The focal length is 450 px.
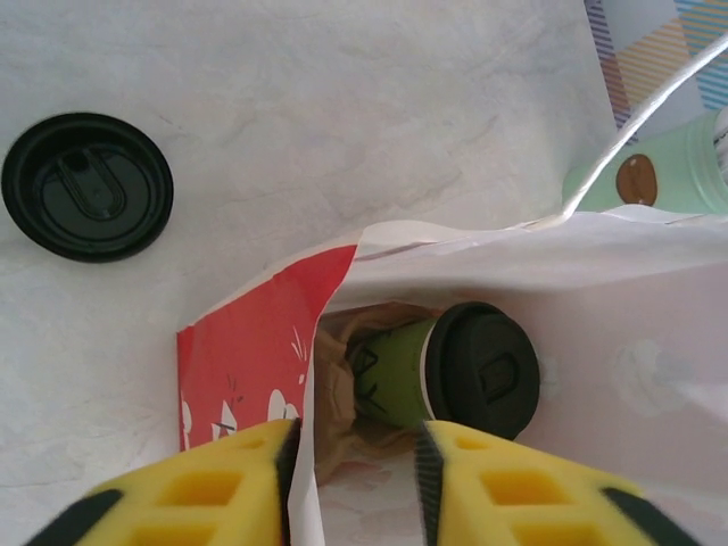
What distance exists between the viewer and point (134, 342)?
29.4cm

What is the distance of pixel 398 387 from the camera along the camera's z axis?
273 millimetres

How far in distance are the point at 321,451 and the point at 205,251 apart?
0.16 metres

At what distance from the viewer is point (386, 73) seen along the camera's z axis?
0.43m

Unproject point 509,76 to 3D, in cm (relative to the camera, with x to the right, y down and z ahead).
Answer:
(17.9, -23.4, 52.4)

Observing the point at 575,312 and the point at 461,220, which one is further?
the point at 461,220

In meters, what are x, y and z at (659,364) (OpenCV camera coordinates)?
(0.153, 0.046, 0.224)

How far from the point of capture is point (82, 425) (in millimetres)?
273

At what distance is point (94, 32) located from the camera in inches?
12.34

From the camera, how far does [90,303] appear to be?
0.29 metres

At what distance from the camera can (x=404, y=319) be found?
0.32 meters

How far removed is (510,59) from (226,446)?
574mm

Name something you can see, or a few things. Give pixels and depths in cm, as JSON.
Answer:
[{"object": "mint cup", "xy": [671, 171], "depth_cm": 43.0}, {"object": "round black lid", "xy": [88, 185], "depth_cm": 27.9}]

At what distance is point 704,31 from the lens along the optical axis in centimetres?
58.4

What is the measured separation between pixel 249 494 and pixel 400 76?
1.465ft

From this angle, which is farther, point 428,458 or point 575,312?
point 575,312

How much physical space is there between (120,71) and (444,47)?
0.33 m

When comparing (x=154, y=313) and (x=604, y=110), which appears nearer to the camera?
(x=154, y=313)
